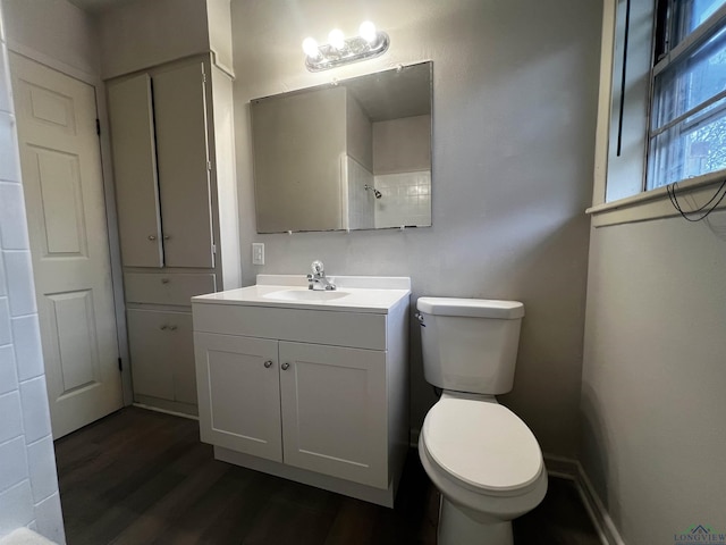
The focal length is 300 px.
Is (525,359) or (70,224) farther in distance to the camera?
(70,224)

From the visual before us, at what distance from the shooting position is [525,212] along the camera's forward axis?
4.23 ft

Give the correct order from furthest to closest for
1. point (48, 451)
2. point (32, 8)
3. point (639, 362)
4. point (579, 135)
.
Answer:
point (32, 8) → point (579, 135) → point (639, 362) → point (48, 451)

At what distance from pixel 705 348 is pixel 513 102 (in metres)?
1.09

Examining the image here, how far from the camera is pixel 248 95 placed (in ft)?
5.52

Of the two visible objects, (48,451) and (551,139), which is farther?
(551,139)

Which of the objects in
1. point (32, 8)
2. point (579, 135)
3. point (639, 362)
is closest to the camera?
point (639, 362)

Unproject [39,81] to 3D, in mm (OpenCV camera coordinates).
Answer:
(-1650, -974, 1518)

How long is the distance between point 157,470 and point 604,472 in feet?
6.14

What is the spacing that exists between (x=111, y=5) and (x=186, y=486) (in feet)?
8.30

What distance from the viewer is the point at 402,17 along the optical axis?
1371mm

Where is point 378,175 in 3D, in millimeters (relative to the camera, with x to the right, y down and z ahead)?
(75, -473, 1451)

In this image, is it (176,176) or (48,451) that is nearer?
(48,451)

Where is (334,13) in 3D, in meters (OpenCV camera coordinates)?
(-0.14, -1.27, 1.46)

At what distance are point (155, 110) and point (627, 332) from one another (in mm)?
2419

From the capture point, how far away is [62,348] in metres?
1.64

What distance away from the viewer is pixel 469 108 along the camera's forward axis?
1.33 metres

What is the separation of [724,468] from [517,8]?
162 cm

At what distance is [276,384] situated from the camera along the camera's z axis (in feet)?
3.99

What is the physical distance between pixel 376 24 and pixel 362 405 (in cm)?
169

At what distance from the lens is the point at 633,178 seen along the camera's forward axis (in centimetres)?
108

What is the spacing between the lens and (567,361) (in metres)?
1.29

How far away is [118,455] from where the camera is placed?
150 cm
